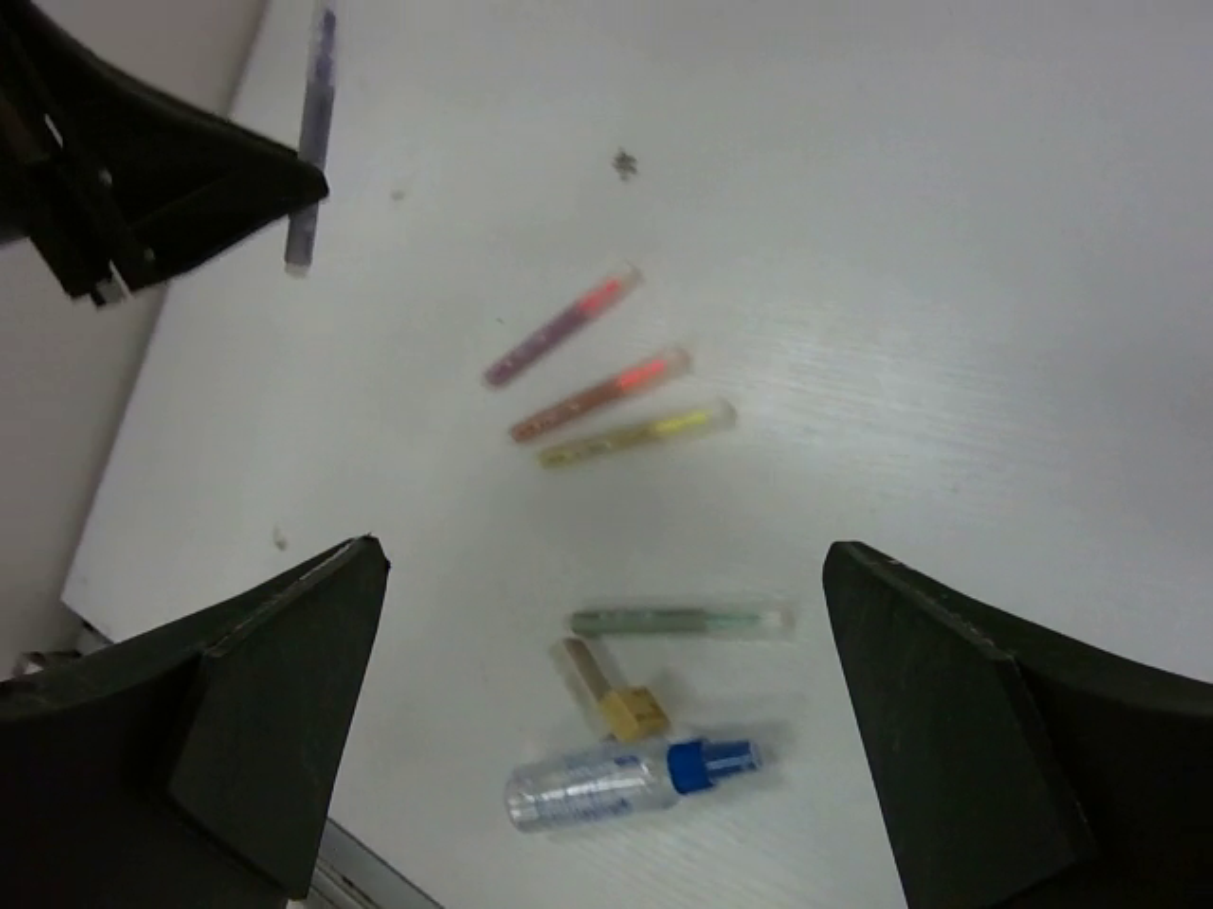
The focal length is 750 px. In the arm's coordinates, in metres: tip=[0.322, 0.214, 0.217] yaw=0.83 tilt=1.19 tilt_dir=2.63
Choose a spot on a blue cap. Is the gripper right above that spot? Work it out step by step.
Blue cap: pixel (696, 762)
Where the gripper would land: (851, 609)
Gap right in the image: about -0.067 m
Gap up in the image: about -0.064 m
Image right, in the arm's axes = (cos(yaw), sin(yaw)) = (cos(0.83), sin(0.83)) = (0.675, 0.738)
Image up, in the arm's axes = (-sin(yaw), cos(yaw)) = (-0.738, 0.675)
Move = gap right * image right + gap up * image up = -0.067 * (0.675, 0.738) + (-0.064) * (-0.738, 0.675) = (0.002, -0.093) m
New position = tip + move = (0.322, 0.214) + (0.002, -0.093) = (0.324, 0.121) m
Distance to move = sqrt(0.002^2 + (-0.093)^2) = 0.093 m
Lined up (within 0.02 m)? 0.093 >= 0.02, so no
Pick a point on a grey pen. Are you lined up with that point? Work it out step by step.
Grey pen: pixel (323, 61)
Where the gripper would land: (851, 609)
Gap right in the image: about -0.136 m
Gap up in the image: about 0.202 m
Image right, in the arm's axes = (cos(yaw), sin(yaw)) = (cos(0.83), sin(0.83)) = (0.675, 0.738)
Image up, in the arm's axes = (-sin(yaw), cos(yaw)) = (-0.738, 0.675)
Move = gap right * image right + gap up * image up = -0.136 * (0.675, 0.738) + 0.202 * (-0.738, 0.675) = (-0.241, 0.036) m
New position = tip + move = (0.322, 0.214) + (-0.241, 0.036) = (0.081, 0.250) m
Distance to move = sqrt((-0.241)^2 + 0.036^2) = 0.244 m
Lined up (within 0.02 m)? 0.244 >= 0.02, so no
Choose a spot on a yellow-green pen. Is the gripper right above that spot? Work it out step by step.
Yellow-green pen: pixel (717, 415)
Where the gripper would land: (851, 609)
Gap right in the image: about -0.059 m
Gap up in the image: about 0.100 m
Image right, in the arm's axes = (cos(yaw), sin(yaw)) = (cos(0.83), sin(0.83)) = (0.675, 0.738)
Image up, in the arm's axes = (-sin(yaw), cos(yaw)) = (-0.738, 0.675)
Move = gap right * image right + gap up * image up = -0.059 * (0.675, 0.738) + 0.100 * (-0.738, 0.675) = (-0.114, 0.024) m
New position = tip + move = (0.322, 0.214) + (-0.114, 0.024) = (0.208, 0.238) m
Distance to move = sqrt((-0.114)^2 + 0.024^2) = 0.116 m
Lined up (within 0.02 m)? 0.116 >= 0.02, so no
